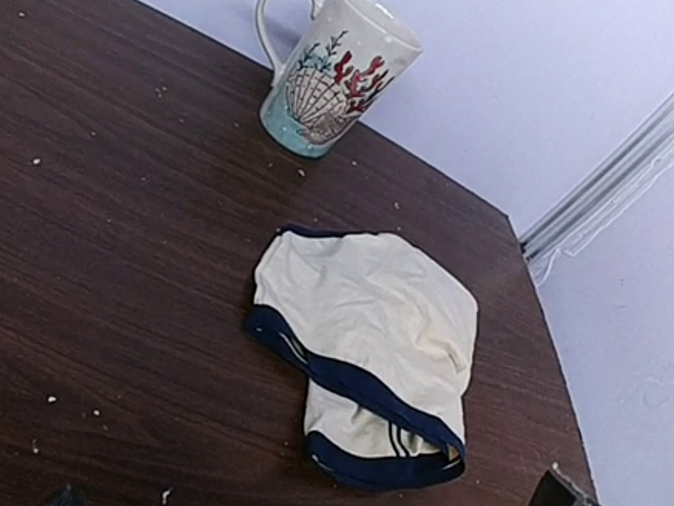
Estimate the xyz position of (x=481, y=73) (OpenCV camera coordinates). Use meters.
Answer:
(0.166, -0.202, 0.555)

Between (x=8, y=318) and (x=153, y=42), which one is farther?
(x=153, y=42)

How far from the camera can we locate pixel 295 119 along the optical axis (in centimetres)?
43.4

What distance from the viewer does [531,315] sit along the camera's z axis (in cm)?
54.3

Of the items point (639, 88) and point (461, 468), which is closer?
point (461, 468)

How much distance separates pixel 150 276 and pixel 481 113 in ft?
1.48

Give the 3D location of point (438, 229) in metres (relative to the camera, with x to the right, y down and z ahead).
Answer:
(0.106, -0.025, 0.537)

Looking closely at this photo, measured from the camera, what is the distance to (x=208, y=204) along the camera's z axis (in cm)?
34.9

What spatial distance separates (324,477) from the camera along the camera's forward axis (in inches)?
10.49

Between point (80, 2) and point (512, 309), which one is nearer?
point (80, 2)

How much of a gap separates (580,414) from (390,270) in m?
0.33

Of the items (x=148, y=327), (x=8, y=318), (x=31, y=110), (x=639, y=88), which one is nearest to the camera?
(x=8, y=318)

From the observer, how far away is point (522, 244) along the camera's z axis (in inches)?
28.03

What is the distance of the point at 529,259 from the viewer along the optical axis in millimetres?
705

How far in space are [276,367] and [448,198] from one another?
0.37m

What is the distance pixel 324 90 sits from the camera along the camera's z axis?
411 mm

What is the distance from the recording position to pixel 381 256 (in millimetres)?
397

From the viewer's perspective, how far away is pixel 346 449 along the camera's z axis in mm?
278

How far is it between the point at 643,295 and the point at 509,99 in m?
0.28

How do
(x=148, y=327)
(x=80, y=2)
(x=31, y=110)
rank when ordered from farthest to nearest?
(x=80, y=2)
(x=31, y=110)
(x=148, y=327)

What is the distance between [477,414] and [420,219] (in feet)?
0.70

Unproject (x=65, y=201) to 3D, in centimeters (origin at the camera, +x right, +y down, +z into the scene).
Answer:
(-15.6, -3.0, 27.4)

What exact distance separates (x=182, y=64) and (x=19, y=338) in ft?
1.04
